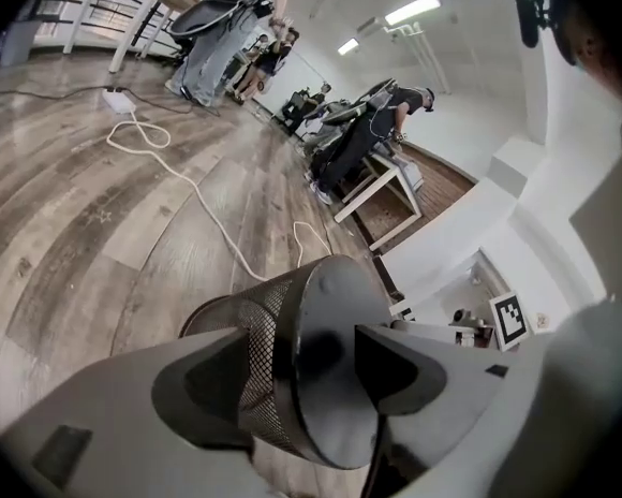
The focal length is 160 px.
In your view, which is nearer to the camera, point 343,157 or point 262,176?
point 262,176

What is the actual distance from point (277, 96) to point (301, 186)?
4933 millimetres

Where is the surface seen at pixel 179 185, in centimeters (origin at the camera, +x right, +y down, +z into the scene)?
(-42.1, -20.5, 41.0)

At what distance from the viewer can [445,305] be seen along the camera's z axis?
116.9cm

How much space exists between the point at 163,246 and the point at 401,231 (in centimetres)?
208.7

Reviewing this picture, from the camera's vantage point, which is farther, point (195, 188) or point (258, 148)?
point (258, 148)

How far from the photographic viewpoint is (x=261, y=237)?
0.580m

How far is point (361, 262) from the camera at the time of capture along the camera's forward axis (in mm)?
1371

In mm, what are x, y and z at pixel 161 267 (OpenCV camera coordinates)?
(-313, 42, 264)

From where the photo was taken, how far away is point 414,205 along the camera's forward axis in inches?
60.38

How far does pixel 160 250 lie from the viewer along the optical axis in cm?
27.9

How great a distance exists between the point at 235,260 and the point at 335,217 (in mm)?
1244

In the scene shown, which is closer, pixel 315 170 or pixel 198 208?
pixel 198 208

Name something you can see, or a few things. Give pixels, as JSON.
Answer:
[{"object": "mesh wall", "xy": [266, 356]}]

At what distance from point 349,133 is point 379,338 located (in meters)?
1.766

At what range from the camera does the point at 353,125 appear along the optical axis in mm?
1304

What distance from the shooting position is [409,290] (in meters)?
1.353

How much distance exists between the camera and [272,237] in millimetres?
634
